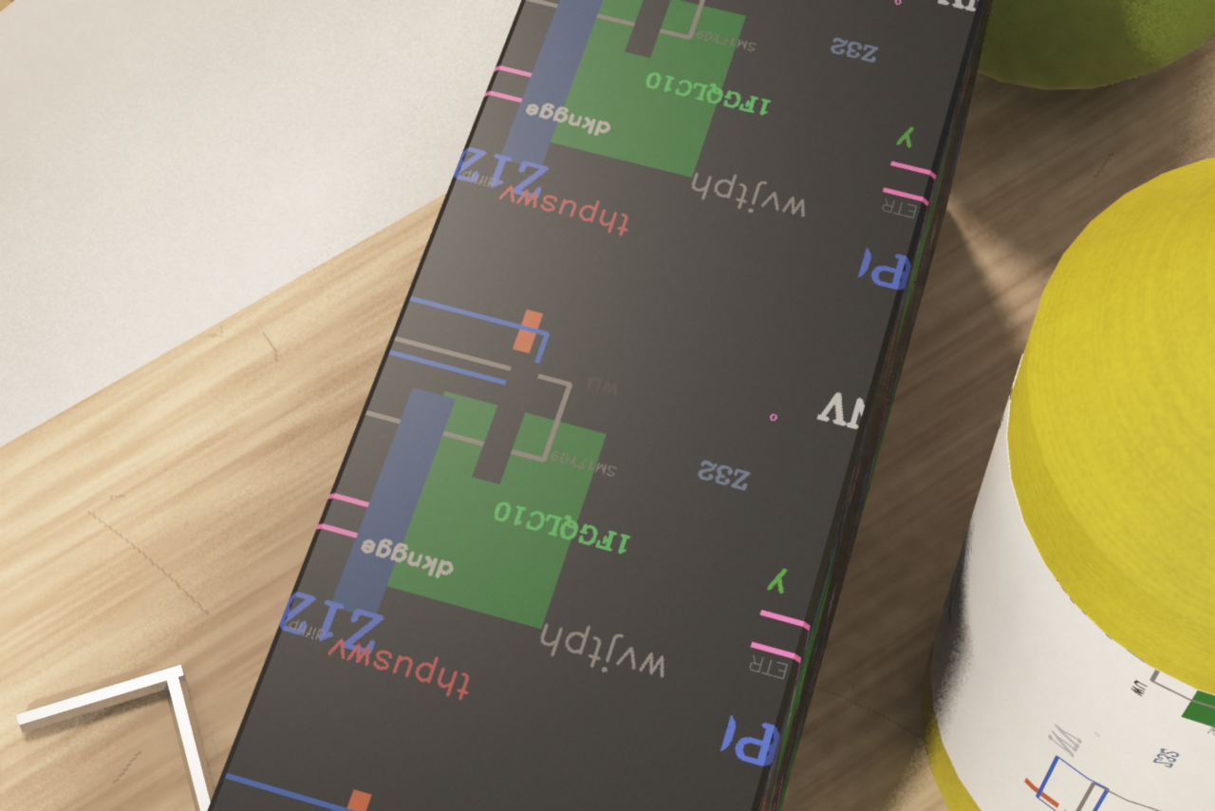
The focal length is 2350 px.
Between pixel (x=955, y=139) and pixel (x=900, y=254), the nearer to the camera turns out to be pixel (x=900, y=254).
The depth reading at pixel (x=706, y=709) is 0.27 m.
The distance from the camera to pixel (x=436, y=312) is 0.29 m.
